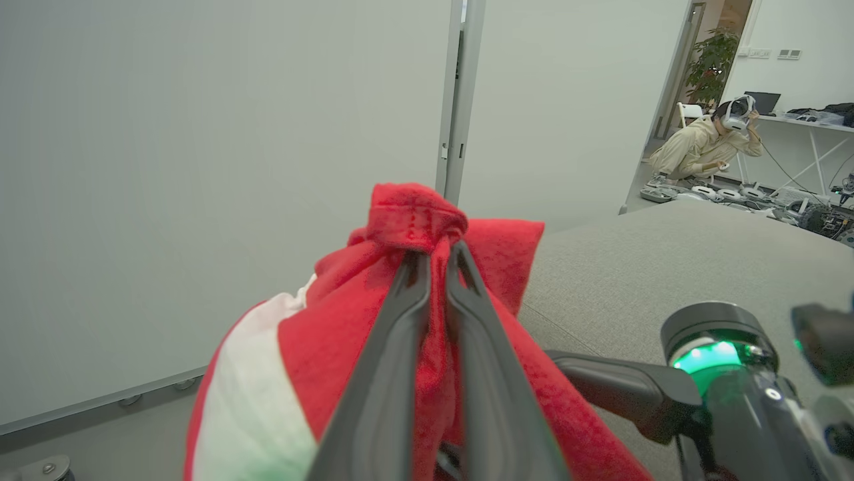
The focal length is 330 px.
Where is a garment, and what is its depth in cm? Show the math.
Position in the image: (698, 145)
Endpoints: (653, 167), (739, 132)
Size in pixels = sqrt((739 - 653)^2 + (167 - 132)^2) = 93 px
True size: about 65.1 cm
Depth = focal length * true size / size in pixels = 330 * 65.1 / 93 = 231.0 cm
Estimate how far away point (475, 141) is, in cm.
82.8
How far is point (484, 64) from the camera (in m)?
0.747
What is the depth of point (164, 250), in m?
0.568
